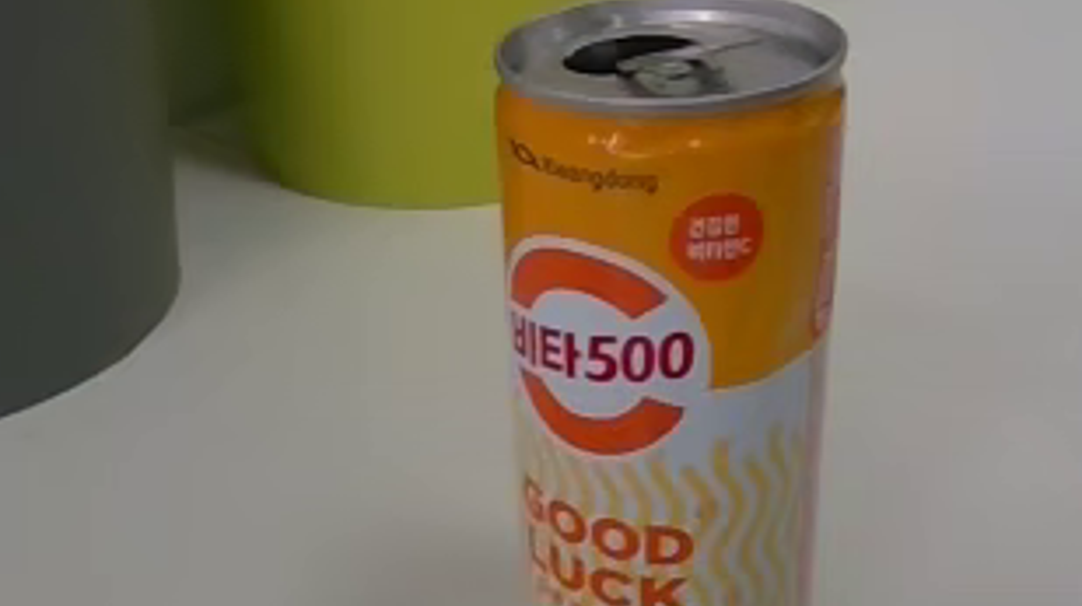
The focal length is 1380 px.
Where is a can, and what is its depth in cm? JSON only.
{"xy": [667, 383], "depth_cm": 20.6}
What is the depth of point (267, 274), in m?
0.45
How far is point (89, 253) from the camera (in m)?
0.39
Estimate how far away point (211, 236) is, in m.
0.48
